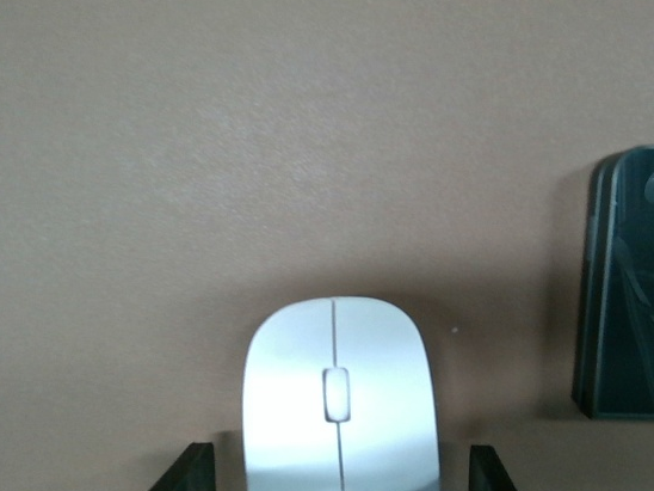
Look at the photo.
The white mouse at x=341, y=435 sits 35 mm from the gripper's fingertips.
